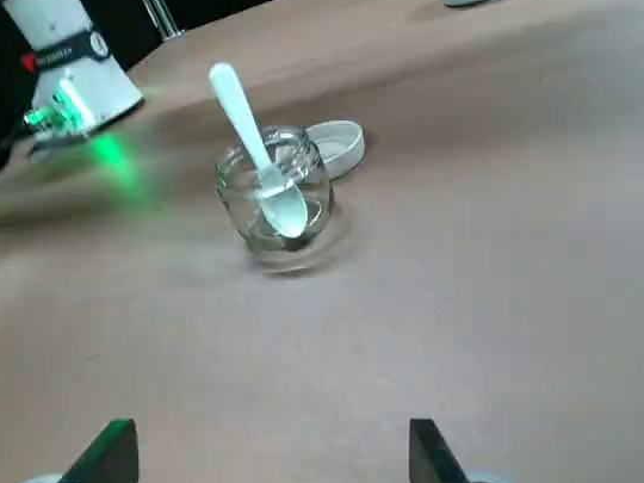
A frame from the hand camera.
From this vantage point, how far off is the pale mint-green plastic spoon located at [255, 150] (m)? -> 0.332 m.
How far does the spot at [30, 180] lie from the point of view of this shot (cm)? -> 72.8 cm.
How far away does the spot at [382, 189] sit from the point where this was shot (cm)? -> 38.1 cm.
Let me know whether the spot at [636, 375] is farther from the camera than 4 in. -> Yes.
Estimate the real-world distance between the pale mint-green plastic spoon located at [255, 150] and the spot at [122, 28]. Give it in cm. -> 112.0 cm.
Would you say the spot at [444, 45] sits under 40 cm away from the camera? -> No.
